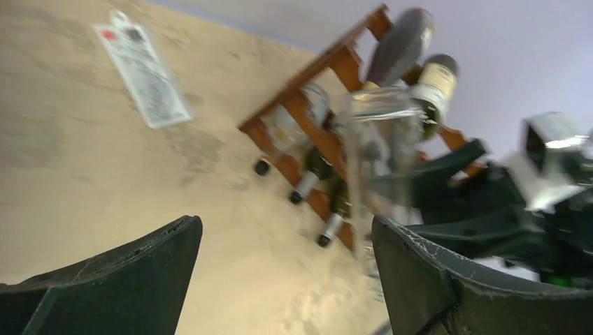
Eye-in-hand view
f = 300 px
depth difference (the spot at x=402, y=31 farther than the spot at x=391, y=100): 24.0 cm.
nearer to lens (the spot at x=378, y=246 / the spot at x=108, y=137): The spot at x=378, y=246.
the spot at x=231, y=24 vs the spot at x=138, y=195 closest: The spot at x=138, y=195.
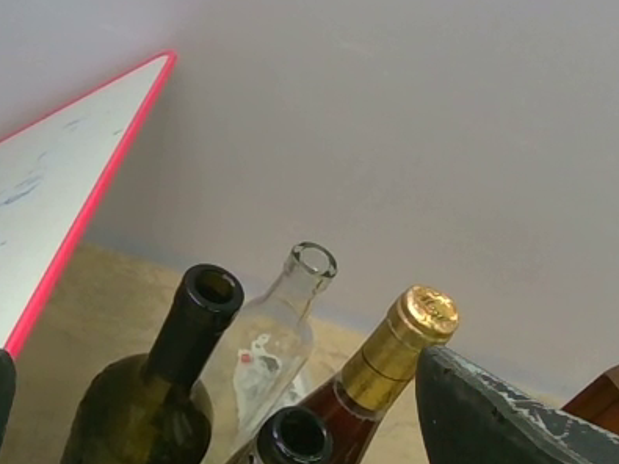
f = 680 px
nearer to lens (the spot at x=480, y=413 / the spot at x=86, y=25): The spot at x=480, y=413.
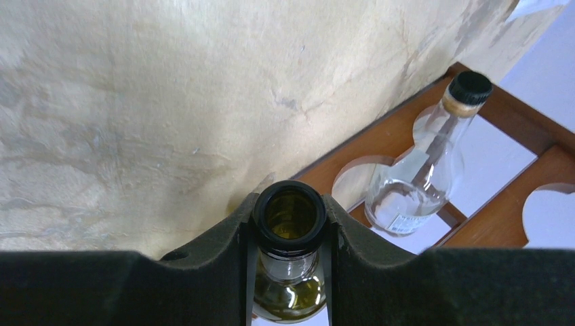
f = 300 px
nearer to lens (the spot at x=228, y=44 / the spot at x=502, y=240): The spot at x=228, y=44.
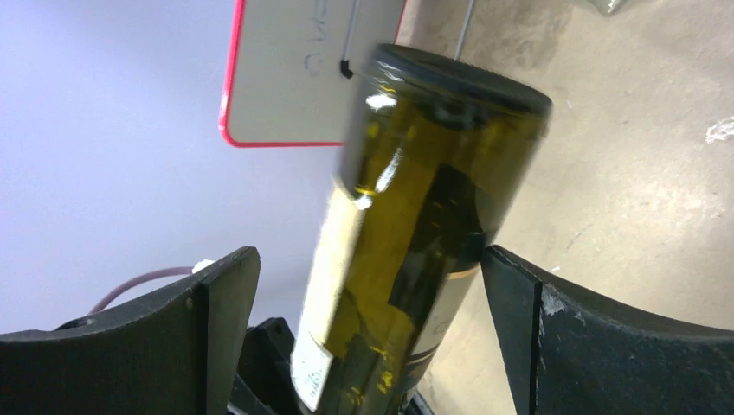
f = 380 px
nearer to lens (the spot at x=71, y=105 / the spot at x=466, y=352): The spot at x=466, y=352.
